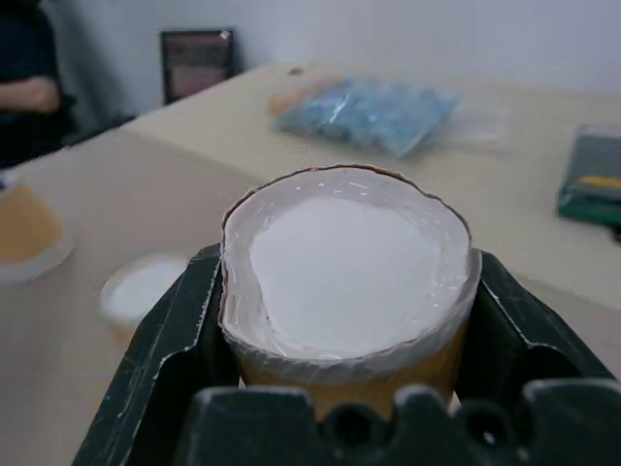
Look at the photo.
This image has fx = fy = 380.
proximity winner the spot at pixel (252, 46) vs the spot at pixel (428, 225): The spot at pixel (428, 225).
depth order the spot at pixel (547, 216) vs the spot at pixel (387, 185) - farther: The spot at pixel (547, 216).
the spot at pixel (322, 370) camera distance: 0.06 metres.
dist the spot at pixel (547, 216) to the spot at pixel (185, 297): 0.37 metres.
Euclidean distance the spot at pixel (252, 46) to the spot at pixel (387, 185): 0.91 metres.
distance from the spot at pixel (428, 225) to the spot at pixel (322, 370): 0.04 metres.
